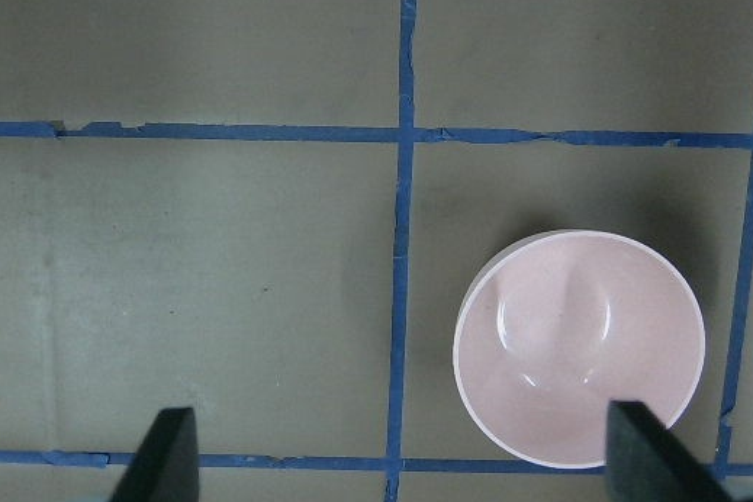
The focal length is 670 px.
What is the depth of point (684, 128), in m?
0.444
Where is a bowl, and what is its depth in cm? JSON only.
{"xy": [581, 350], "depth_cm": 46.4}
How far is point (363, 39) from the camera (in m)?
0.437
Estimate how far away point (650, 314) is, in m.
0.431
